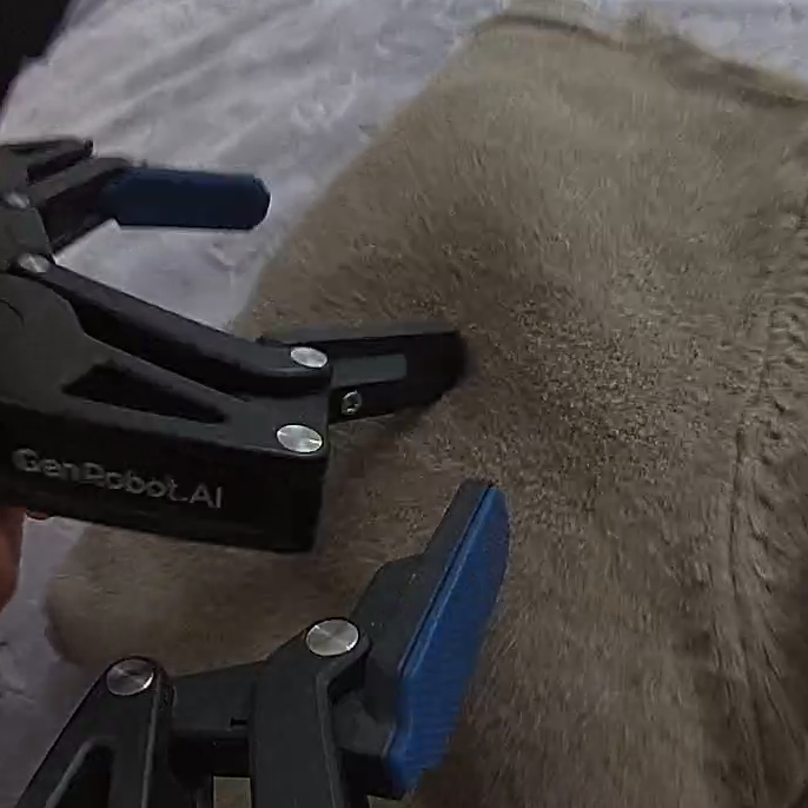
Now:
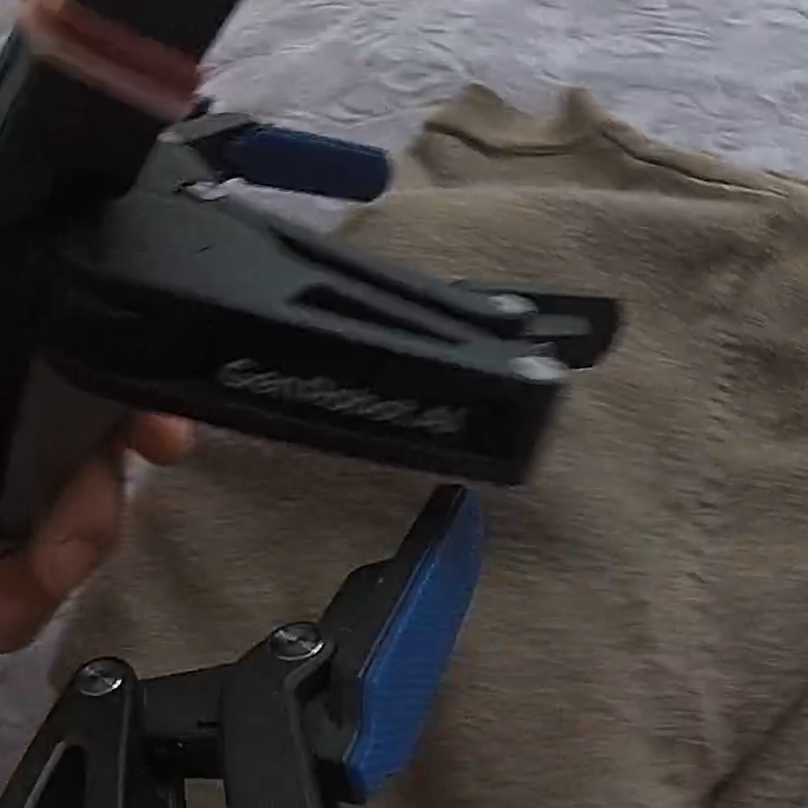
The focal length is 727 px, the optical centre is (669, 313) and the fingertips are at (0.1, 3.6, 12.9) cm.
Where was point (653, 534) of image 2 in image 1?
[713, 473]
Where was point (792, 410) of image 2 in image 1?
out of view
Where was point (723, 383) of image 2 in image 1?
[801, 297]
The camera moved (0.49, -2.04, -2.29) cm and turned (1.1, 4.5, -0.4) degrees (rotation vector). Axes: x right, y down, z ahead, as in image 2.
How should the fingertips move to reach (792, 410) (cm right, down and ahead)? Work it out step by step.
In image 1: out of view, so can't triangulate
Depth by eye ≈ 18.5 cm
Right of the camera = (x − centre x) × depth ÷ focal length = (792 − 669) × 18.5 ÷ 727 = 3.1 cm
Down from the camera = (y − centre y) × depth ÷ focal length = (410 − 313) × 18.5 ÷ 727 = 2.5 cm
From the fingertips = (right, down, depth) − fingertips = (3.1, 2.5, 18.5) − (0.1, 3.6, 12.9) = (3.0, -1.1, 5.6) cm
Between the fingers? no
